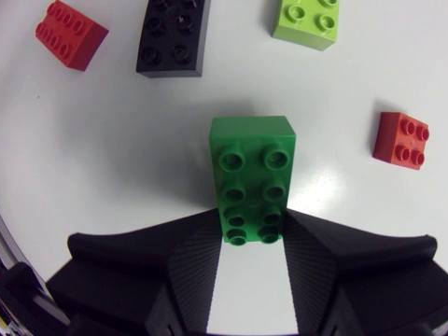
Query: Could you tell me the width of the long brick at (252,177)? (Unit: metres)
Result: 0.031 m.
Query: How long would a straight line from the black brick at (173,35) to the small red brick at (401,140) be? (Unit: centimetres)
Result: 13.7 cm.
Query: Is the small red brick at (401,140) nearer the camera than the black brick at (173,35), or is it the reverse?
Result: The black brick.
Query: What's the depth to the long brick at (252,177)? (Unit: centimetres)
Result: 8.2 cm.
